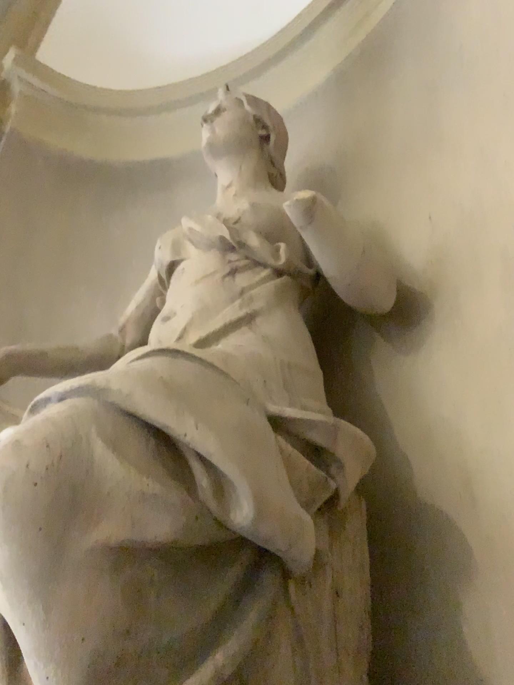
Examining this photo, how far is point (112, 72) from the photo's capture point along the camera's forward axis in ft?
13.9

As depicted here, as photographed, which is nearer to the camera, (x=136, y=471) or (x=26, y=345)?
(x=136, y=471)

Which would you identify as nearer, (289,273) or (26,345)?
(289,273)

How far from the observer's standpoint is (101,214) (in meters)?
3.65

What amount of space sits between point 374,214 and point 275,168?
1.65ft

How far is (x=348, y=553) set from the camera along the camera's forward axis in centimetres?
158

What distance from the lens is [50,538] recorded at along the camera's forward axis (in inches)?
40.5

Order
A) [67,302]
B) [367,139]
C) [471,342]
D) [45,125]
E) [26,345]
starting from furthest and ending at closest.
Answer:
[45,125] → [67,302] → [26,345] → [367,139] → [471,342]

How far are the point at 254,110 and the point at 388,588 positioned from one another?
6.64 feet

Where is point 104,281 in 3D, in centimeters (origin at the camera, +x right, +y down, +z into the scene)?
(-91, -35, 339)

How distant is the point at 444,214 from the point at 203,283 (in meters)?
0.91

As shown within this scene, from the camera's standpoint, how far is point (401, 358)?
2.09 meters

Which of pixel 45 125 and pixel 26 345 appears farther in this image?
pixel 45 125

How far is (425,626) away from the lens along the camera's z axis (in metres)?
1.66

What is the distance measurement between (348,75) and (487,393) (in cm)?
213

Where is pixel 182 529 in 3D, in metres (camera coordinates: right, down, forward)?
(-0.15, 0.37, 1.13)

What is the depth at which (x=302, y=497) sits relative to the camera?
1.39 metres

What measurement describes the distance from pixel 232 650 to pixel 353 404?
120cm

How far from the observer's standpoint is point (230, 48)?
13.6 ft

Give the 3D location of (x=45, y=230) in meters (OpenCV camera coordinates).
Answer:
(-1.29, -0.67, 3.50)

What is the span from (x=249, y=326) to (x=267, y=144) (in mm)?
1169

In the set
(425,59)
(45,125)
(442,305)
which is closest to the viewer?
(442,305)

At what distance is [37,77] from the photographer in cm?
385
